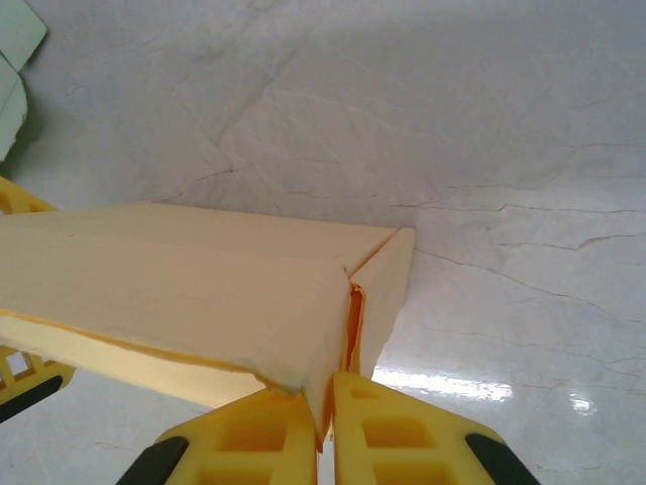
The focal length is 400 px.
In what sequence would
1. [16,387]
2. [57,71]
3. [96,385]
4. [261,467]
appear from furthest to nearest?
[96,385]
[57,71]
[16,387]
[261,467]

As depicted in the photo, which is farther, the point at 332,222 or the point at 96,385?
the point at 96,385

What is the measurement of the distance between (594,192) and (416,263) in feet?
0.256

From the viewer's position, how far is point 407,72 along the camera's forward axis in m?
0.179

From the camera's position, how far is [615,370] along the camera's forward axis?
0.167 m

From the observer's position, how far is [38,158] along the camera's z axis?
0.868ft

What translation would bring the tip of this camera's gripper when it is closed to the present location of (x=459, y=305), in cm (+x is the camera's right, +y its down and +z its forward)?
(6.5, -0.6, 9.2)

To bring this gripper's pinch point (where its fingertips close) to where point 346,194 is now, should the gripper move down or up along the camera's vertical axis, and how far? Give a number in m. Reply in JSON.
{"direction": "up", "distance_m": 0.059}

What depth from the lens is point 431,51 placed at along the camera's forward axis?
6.88 inches

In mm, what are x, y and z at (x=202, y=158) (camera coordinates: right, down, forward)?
(-65, -48, 222)

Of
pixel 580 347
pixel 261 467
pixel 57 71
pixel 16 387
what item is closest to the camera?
pixel 261 467

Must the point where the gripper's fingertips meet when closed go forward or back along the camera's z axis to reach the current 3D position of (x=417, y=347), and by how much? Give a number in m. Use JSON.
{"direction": "forward", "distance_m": 0.101}

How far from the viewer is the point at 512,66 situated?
0.165m

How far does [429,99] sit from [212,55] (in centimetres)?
11.8

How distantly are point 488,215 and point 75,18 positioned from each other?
0.263 meters

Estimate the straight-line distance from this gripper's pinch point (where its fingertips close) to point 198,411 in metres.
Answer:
0.184

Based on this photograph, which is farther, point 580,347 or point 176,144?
point 176,144

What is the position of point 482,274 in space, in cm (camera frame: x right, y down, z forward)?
(7.5, 1.4, 18.0)

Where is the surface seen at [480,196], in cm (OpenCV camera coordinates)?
(7.2, -2.1, 17.6)

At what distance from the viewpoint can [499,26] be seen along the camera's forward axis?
6.49 inches

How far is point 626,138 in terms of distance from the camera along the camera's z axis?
0.155 m

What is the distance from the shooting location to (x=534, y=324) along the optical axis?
0.175 metres

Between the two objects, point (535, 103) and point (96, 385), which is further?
point (96, 385)

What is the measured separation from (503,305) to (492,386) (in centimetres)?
3.9

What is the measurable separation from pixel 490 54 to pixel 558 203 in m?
0.070

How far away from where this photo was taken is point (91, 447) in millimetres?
284

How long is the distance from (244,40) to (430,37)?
0.094m
